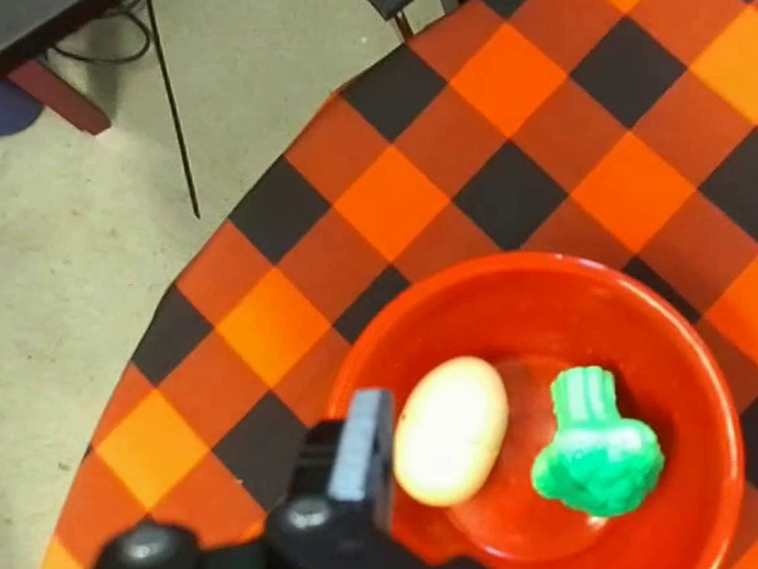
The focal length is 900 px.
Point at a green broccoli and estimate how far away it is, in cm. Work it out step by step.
Position in the image: (597, 463)
Edge pixels: (586, 512), (615, 394)
Apparent span = sqrt((615 - 586)**2 + (512 - 394)**2) = 122 px
True span ~ 4.8 cm
Distance = focal length * true span / apparent span = 900 * 4.8 / 122 = 35.4 cm
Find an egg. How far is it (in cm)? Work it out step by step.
Position in the image: (451, 426)
Edge pixels: (423, 502), (477, 358)
Apparent span = sqrt((477 - 423)**2 + (502 - 358)**2) = 154 px
True span ~ 6.5 cm
Distance = focal length * true span / apparent span = 900 * 6.5 / 154 = 38.0 cm
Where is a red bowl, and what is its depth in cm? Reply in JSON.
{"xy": [543, 313], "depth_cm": 39.2}
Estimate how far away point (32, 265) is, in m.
1.32
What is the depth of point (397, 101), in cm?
44.3
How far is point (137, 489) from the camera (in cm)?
43.8
